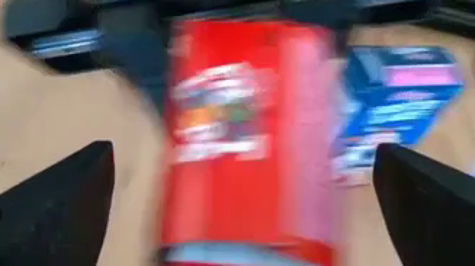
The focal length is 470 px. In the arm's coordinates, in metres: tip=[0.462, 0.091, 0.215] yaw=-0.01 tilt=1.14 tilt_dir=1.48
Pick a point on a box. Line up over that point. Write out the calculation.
Box: pixel (243, 138)
Spot straight below the gripper: (250, 162)
Gap right in the picture ≈ -0.003 m
Gap up in the picture ≈ 0.002 m
Picture right, in the arm's axes = (cos(yaw), sin(yaw)) = (cos(-0.01), sin(-0.01)) = (1.000, -0.010)
Picture up, in the arm's axes = (-sin(yaw), cos(yaw)) = (0.010, 1.000)
Move = gap right * picture right + gap up * picture up = -0.003 * (1.000, -0.010) + 0.002 * (0.010, 1.000) = (-0.003, 0.002) m
Goal = tip + move = (0.462, 0.091) + (-0.003, 0.002) = (0.459, 0.093) m
Length of the move = sqrt((-0.003)^2 + 0.002^2) = 0.004 m
Lined up before the move (within 0.02 m)? 0.004 < 0.02, so yes
